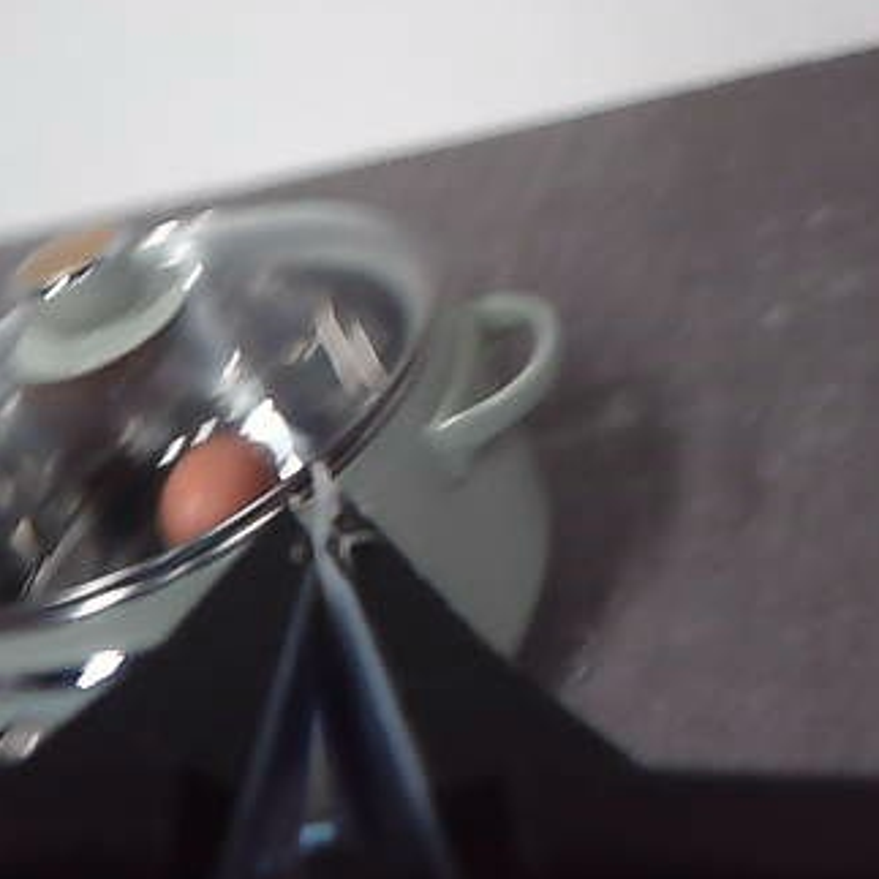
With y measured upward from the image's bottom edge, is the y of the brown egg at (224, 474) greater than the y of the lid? No
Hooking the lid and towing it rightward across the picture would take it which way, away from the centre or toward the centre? Toward the centre
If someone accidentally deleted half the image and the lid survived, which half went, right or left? Right
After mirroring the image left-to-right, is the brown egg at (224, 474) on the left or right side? Right
